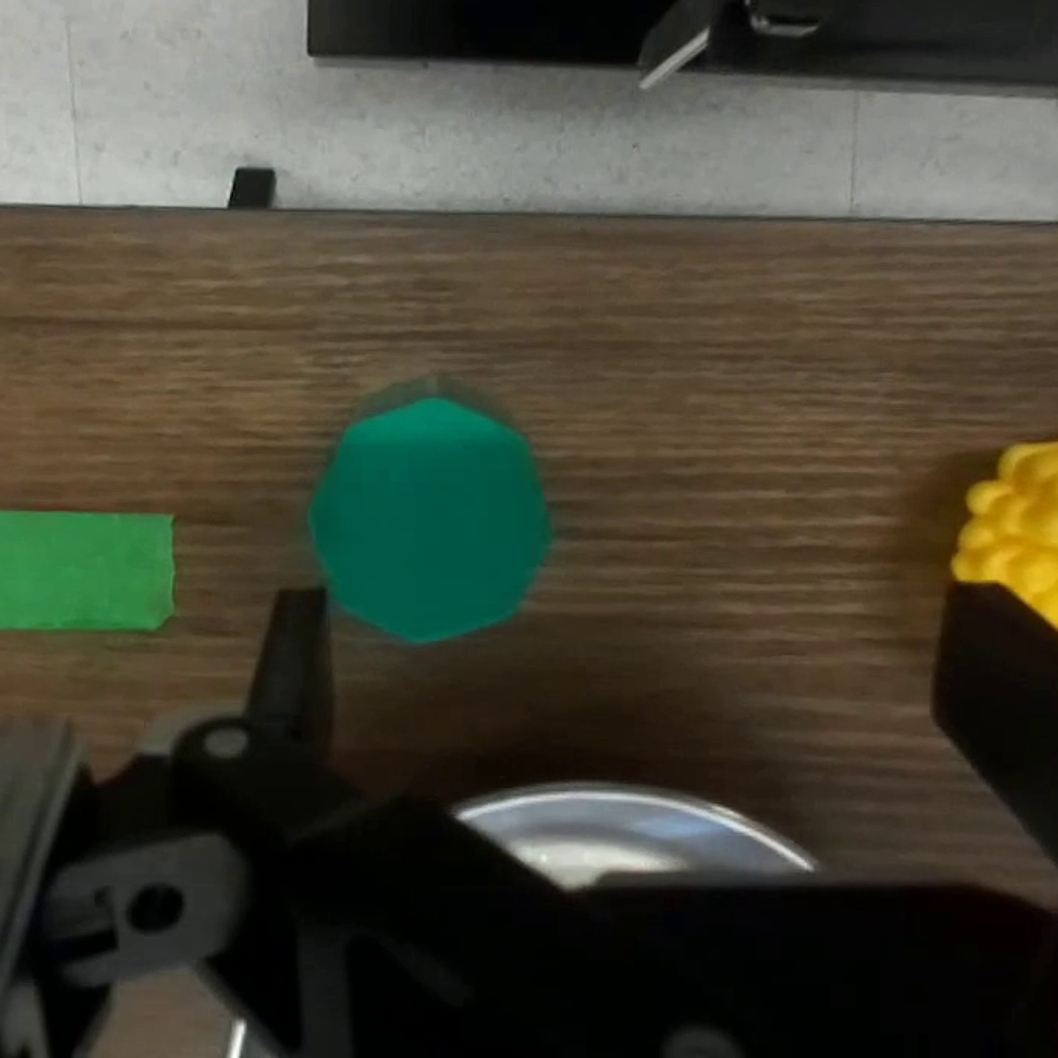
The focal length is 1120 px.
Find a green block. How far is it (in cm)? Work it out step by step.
Location: (433, 520)
Opposite edges: (377, 628), (490, 403)
Size in pixels = √((490 − 377)² + (628 − 403)²) = 252 px
True size ≈ 3.9 cm
Distance = focal length × true size ÷ size in pixels = 1120 × 3.9 ÷ 252 = 17.3 cm
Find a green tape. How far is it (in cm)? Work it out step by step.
Location: (17, 568)
Opposite edges: (18, 629), (19, 511)
Size in pixels = √((19 − 18)² + (629 − 511)²) = 118 px
True size ≈ 2.4 cm
Distance = focal length × true size ÷ size in pixels = 1120 × 2.4 ÷ 118 = 22.8 cm
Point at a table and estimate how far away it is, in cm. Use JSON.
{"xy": [715, 305], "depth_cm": 21.4}
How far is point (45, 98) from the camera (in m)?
0.86
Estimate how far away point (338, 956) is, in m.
0.10
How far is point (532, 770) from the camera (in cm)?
23.3
